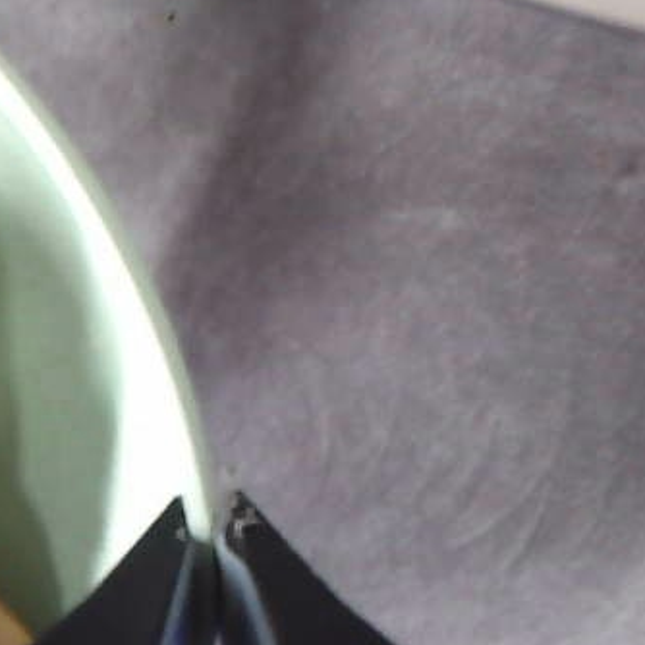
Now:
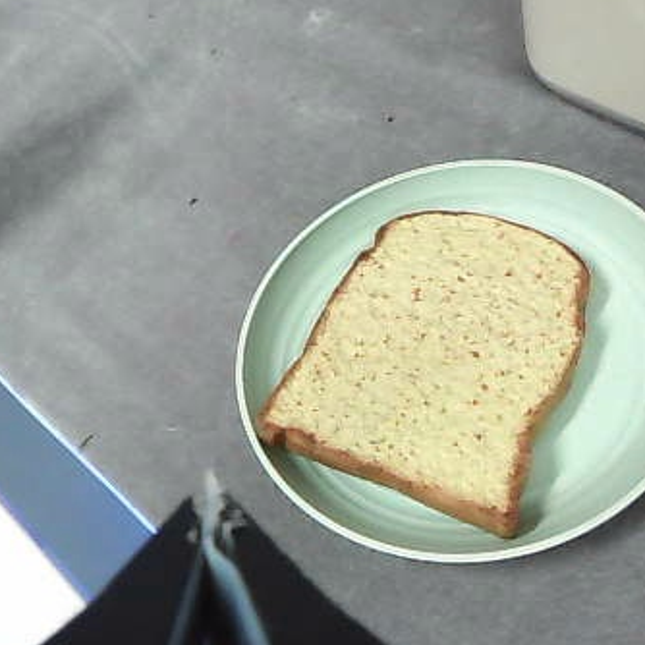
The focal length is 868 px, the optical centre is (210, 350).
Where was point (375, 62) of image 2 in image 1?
out of view
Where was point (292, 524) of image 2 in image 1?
hidden
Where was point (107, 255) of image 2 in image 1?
out of view
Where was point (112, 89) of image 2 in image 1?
out of view
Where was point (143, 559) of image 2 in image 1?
on the gripper
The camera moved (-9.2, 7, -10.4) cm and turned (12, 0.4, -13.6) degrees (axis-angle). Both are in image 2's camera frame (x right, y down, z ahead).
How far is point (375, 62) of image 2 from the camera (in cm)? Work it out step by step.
Match in image 1: out of view, so can't triangulate
Depth ≈ 50.8 cm
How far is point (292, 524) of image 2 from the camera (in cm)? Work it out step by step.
Match in image 1: hidden, so can't triangulate
Depth ≈ 39.2 cm
